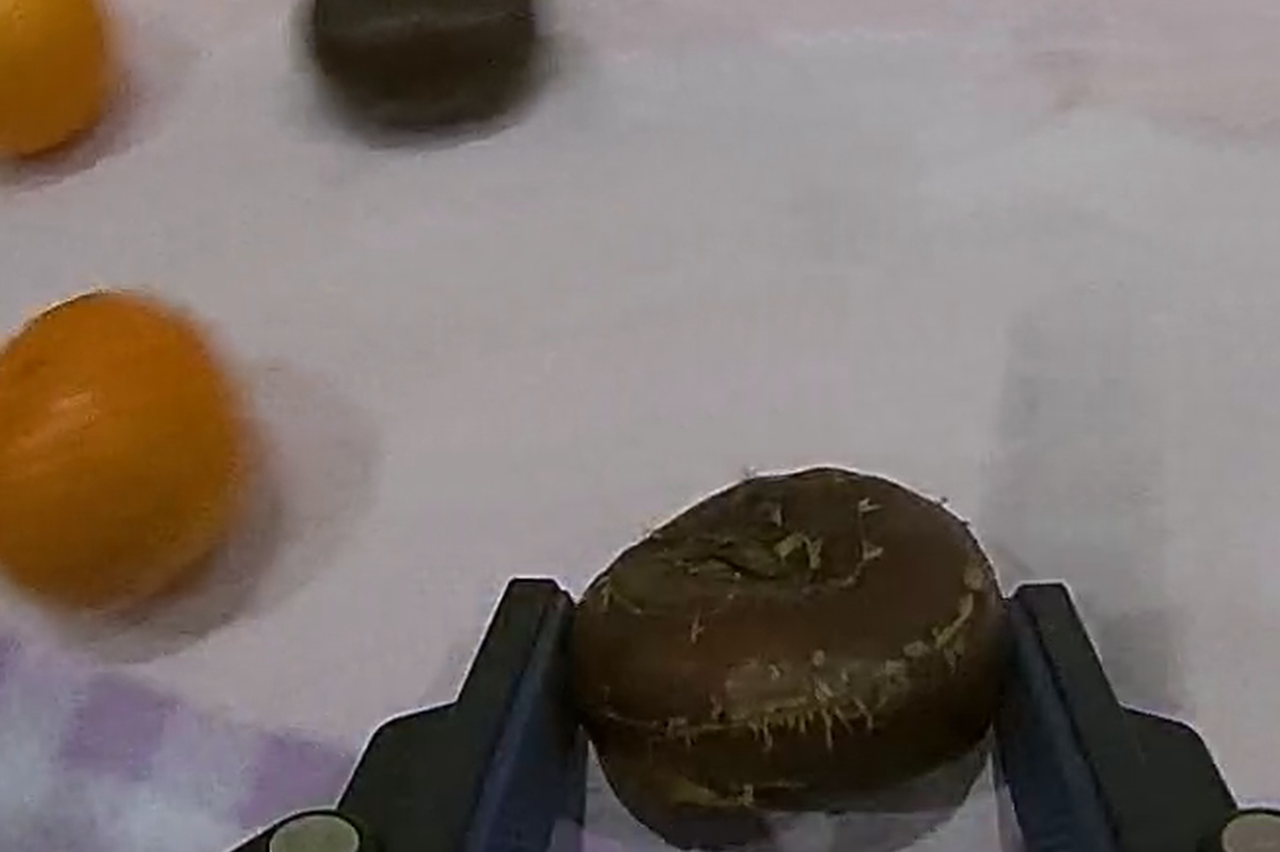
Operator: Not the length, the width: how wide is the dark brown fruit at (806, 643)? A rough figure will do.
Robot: 4 cm
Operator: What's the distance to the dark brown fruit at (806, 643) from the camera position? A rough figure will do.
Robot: 10 cm
